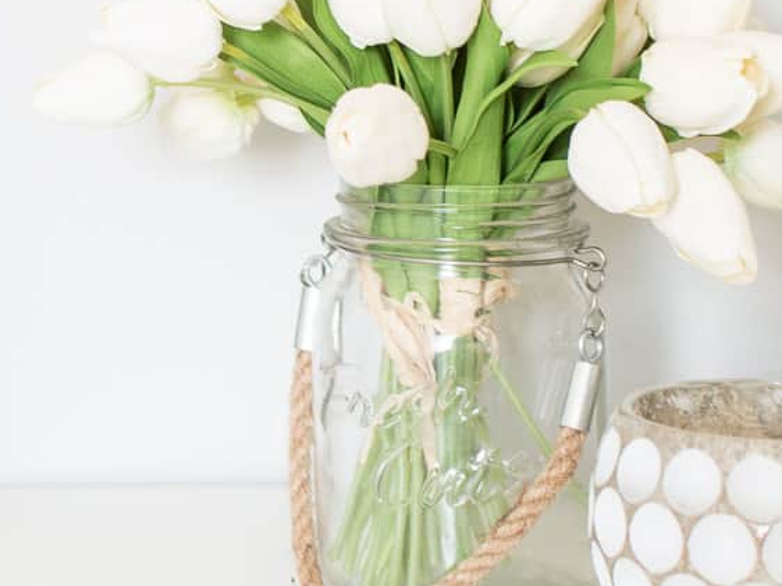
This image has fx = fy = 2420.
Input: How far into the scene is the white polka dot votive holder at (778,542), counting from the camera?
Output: About 0.806m
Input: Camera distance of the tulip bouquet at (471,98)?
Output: About 0.905m
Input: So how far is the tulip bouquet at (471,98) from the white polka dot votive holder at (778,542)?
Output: About 0.206m
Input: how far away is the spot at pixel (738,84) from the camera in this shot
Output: About 0.875m
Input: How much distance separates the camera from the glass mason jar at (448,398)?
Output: About 0.914m
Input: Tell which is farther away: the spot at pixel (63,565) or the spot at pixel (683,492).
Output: The spot at pixel (63,565)
